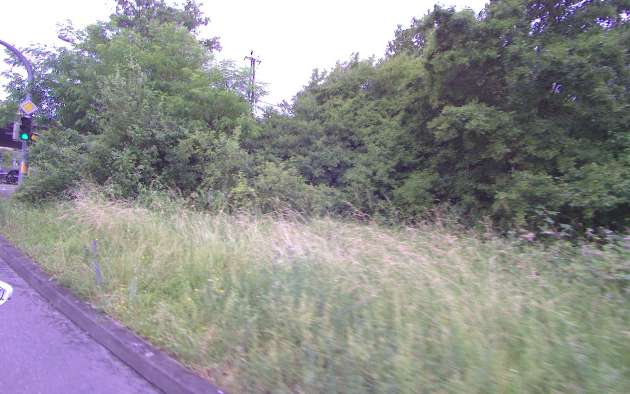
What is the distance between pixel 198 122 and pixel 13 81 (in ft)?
29.3

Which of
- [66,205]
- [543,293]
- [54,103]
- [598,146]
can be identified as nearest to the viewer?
[543,293]

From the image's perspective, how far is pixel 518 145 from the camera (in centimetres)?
763

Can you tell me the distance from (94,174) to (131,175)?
118 centimetres

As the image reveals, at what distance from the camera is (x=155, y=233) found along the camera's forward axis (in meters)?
5.16

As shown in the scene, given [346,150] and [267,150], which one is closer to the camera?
[267,150]

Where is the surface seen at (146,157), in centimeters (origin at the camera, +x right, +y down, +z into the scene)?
(-460, -126, 878)

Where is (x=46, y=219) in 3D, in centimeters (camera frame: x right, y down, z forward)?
(-571, 28, 686)

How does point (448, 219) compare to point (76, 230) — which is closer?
point (76, 230)

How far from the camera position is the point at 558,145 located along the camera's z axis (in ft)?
24.5

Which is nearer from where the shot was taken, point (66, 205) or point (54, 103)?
point (66, 205)

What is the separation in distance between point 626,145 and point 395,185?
538cm

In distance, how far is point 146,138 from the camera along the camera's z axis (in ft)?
28.6

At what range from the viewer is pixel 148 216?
6221 mm

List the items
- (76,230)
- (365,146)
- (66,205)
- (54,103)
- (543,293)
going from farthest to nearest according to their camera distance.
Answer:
(54,103) → (365,146) → (66,205) → (76,230) → (543,293)

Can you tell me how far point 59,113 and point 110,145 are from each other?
8102 mm

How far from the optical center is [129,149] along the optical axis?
868 cm

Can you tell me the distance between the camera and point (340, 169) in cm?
1118

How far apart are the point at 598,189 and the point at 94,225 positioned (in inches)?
369

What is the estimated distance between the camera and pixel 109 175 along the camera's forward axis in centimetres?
865

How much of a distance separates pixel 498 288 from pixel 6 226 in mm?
8887

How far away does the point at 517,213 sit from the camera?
6.81 meters

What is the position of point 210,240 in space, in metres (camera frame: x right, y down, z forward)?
(-1.59, 0.51, 4.87)
